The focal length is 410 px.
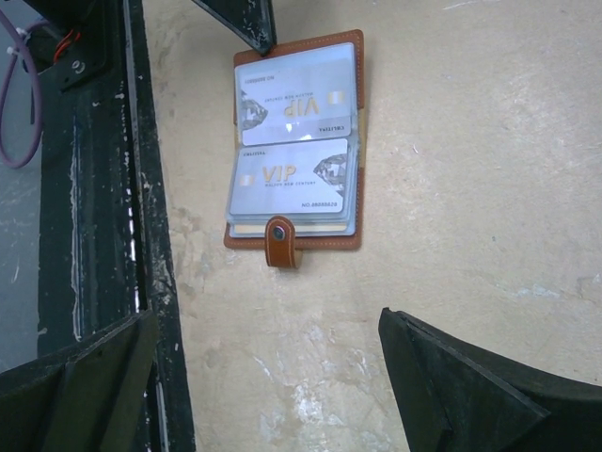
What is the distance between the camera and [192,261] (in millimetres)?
321

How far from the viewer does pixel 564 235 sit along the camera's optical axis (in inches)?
9.33

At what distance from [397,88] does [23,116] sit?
0.42 metres

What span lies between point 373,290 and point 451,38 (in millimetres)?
185

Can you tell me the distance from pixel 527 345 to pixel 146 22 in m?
0.45

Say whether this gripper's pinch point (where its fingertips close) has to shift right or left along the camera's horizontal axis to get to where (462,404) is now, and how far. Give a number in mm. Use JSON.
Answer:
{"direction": "right", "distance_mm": 46}

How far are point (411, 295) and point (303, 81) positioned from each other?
17.2 cm

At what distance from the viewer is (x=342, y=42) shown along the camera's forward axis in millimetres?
295

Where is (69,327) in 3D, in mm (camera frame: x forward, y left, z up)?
(337, 201, -88)

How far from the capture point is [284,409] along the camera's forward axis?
264 millimetres

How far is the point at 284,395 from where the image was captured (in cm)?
26.6

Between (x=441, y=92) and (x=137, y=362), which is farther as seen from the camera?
(x=441, y=92)

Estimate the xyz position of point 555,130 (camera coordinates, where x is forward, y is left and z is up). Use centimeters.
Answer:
(25.4, -15.2, 5.7)

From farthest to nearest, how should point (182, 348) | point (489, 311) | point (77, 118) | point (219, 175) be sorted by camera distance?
point (77, 118)
point (219, 175)
point (182, 348)
point (489, 311)

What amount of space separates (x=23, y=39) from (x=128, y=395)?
21.80 inches

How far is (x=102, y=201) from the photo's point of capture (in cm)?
36.9

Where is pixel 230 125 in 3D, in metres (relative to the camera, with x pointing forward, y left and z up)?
(0.344, 0.060, 0.085)

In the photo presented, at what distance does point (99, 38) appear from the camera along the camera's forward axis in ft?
1.40

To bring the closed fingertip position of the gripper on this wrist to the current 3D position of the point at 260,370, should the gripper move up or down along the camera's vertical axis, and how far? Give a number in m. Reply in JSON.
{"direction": "down", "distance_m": 0.061}

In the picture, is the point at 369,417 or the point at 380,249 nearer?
the point at 369,417

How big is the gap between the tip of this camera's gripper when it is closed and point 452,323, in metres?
0.14

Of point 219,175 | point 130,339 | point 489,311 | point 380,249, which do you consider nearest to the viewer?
point 130,339

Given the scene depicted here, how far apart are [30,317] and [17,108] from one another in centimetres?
25.9

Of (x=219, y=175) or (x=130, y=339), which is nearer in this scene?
(x=130, y=339)

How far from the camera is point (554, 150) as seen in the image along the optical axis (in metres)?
0.25

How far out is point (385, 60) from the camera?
0.31m

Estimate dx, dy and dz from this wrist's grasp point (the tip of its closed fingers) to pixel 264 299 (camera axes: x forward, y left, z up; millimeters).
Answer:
(144, 14, -15)
